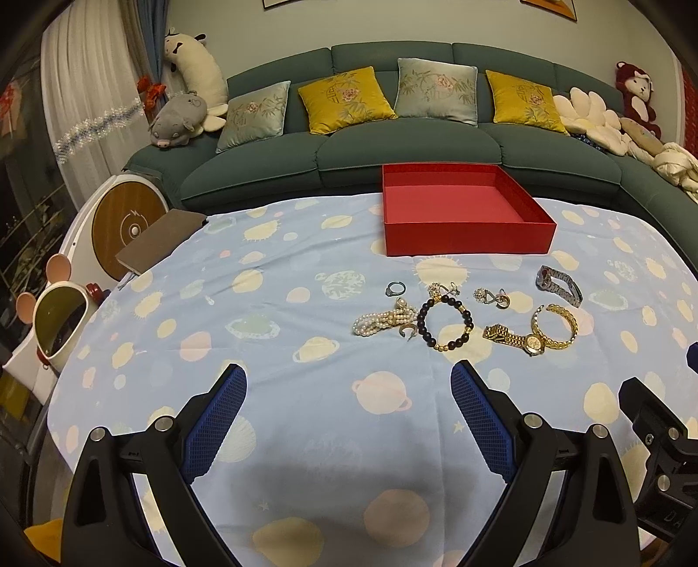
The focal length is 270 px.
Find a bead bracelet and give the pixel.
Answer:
[445,323]

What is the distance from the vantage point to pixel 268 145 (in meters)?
1.045

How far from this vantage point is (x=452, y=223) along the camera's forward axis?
0.301 metres

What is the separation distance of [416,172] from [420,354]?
15.00 inches

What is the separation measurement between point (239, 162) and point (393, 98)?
2.694 ft

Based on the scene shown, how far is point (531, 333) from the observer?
0.749ft

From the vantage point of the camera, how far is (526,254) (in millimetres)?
312

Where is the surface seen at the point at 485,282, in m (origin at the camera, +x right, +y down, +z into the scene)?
(0.158, -0.013, 0.288)

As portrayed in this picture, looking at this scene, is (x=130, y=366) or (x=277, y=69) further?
(x=277, y=69)

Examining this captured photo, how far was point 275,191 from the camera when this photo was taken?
1.008 m

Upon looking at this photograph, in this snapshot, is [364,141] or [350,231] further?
[364,141]

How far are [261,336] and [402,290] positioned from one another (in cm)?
16.2

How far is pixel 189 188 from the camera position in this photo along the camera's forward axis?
1.032 m

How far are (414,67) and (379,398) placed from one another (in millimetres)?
1489

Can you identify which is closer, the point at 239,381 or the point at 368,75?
the point at 239,381

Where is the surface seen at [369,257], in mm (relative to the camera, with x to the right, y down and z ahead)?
(25, -47, 351)

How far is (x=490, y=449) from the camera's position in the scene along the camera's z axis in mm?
70

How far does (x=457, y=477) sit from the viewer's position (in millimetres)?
152
